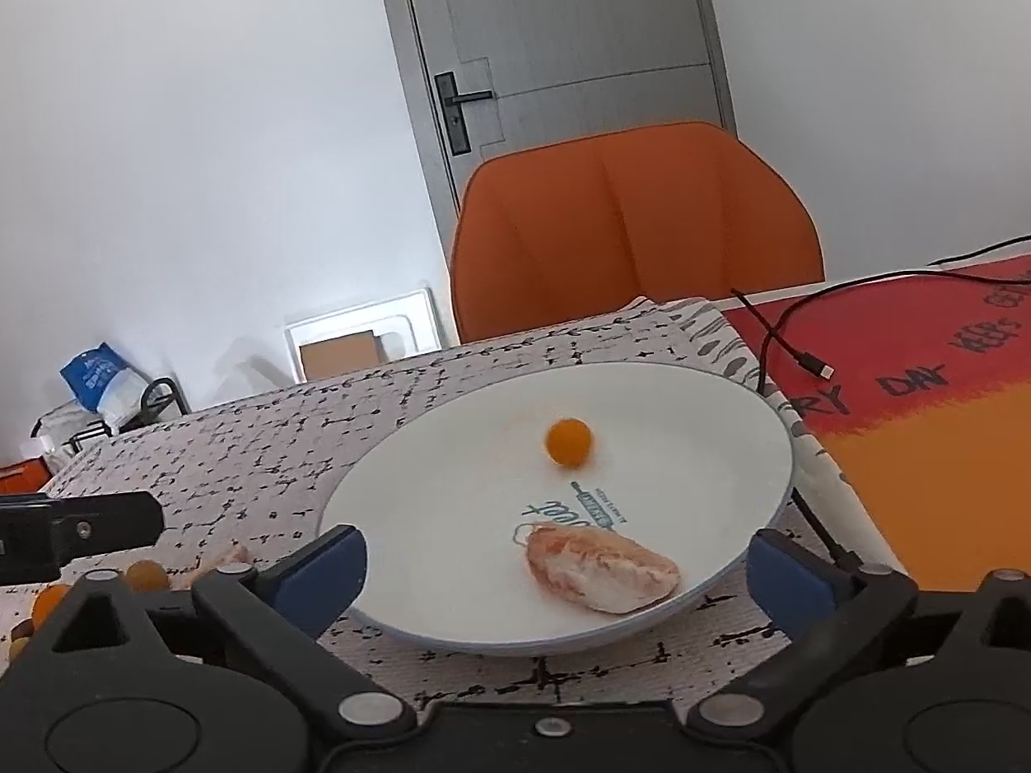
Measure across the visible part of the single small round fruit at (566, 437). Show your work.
Actual span: about 2.7 cm
Edge pixels: (558, 420), (581, 467)
Span in pixels = sqrt((581 - 558)^2 + (467 - 420)^2) = 52 px
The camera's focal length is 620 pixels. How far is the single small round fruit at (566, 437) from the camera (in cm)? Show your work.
Distance from the camera = focal length * actual span / span in pixels = 620 * 2.7 / 52 = 32.2 cm
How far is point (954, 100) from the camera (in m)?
0.682
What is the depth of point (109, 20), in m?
1.298
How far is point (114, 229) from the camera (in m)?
1.576
